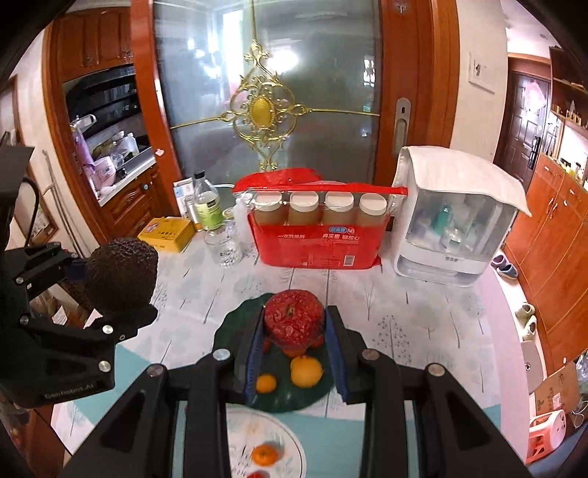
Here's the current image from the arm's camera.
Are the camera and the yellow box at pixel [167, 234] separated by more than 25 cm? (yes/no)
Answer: yes
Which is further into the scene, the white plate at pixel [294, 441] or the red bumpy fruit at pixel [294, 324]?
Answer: The white plate.
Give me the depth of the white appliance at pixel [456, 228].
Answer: 37.9 cm.
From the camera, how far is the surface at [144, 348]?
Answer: Depth: 38.4 cm.
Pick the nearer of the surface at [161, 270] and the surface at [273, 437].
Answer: the surface at [273, 437]
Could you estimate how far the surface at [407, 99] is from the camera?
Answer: Around 38.6 cm.
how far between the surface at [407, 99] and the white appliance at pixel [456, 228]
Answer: My estimate is 31.8 cm.
